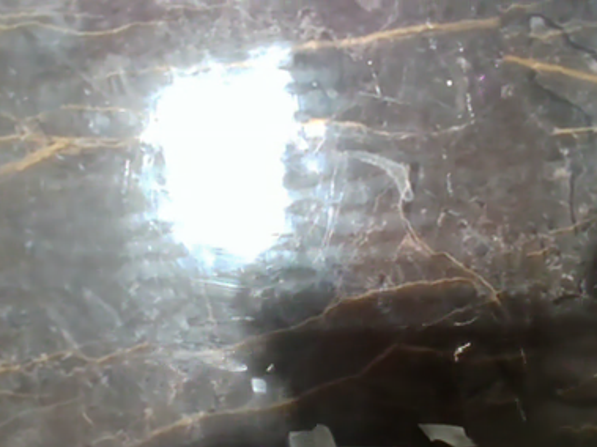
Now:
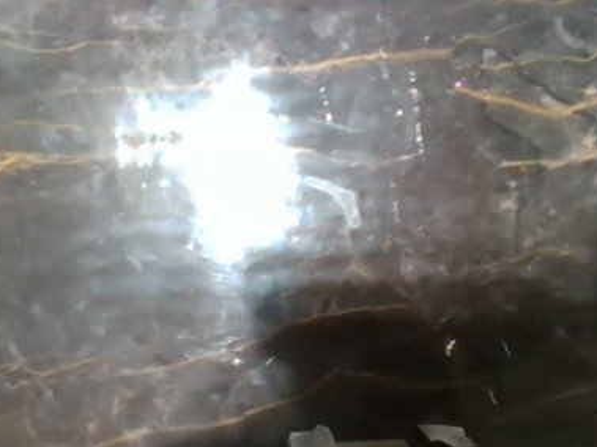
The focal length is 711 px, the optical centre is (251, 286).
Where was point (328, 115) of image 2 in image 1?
[376, 88]
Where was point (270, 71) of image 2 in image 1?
[316, 46]
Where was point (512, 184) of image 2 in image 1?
[565, 152]
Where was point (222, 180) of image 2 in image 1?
[272, 157]
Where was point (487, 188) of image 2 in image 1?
[540, 156]
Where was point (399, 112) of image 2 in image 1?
[448, 83]
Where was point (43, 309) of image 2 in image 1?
[95, 294]
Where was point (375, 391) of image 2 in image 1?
[433, 365]
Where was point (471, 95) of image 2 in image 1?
[520, 63]
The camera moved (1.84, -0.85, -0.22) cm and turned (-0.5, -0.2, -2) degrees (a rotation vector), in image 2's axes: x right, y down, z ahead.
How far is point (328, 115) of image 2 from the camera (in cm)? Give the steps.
Same point in image 1: (376, 88)
Lens distortion: small
With the camera's turn undone = (376, 88) rotated by (0.5, 0.2, 2) degrees = (386, 86)
Disparity in x = 386 - 328 = 58 px
Pixels from centre = 386 - 251 = 135 px
Depth = (focal length × move right - pixels from centre × move ahead) / disparity = (711 × 1.84 - 135 × (-0.22)) / 58 = (1308.24 - (-29.7)) / 58 = 1337.94 / 58 = 23.1 cm
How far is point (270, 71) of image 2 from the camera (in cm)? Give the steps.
Same point in image 1: (316, 46)
Lens distortion: small
With the camera's turn undone = (316, 46) rotated by (0.5, 0.2, 2) degrees = (327, 41)
Disparity in x = 327 - 270 = 57 px
Pixels from centre = 327 - 251 = 76 px
Depth = (focal length × move right - pixels from centre × move ahead) / disparity = (711 × 1.84 - 76 × (-0.22)) / 57 = (1308.24 - (-16.72)) / 57 = 1324.96 / 57 = 23.2 cm
